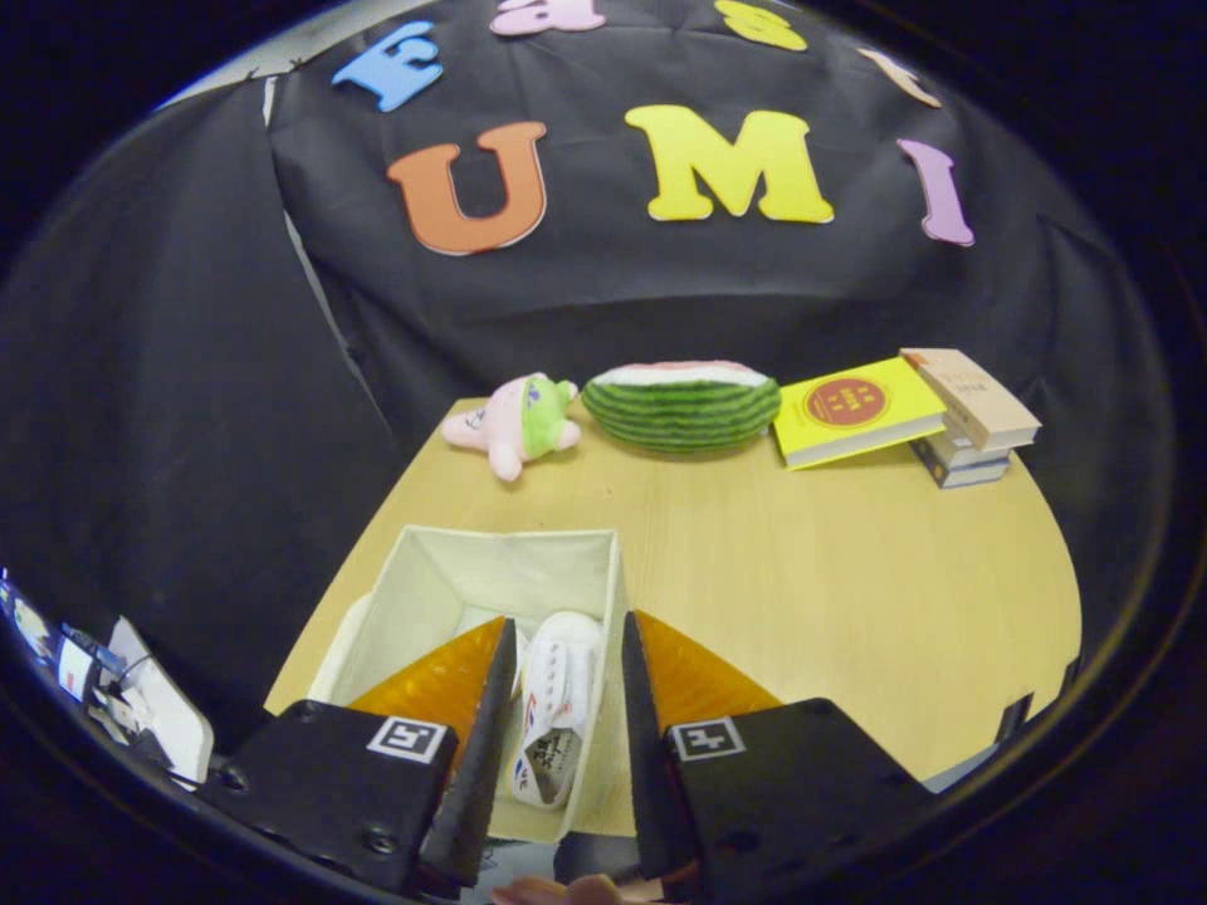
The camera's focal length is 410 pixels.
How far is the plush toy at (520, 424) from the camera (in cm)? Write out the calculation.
True span ≈ 18.3 cm
Edges: (480, 448), (577, 392)
Span in the image = √((577 − 480)² + (448 − 392)²) = 112 px
Distance from the camera = focal length × true span ÷ span in the image = 410 × 18.3 ÷ 112 = 67.0 cm
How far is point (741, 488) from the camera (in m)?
0.51
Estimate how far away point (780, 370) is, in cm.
72.7
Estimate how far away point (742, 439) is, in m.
0.56
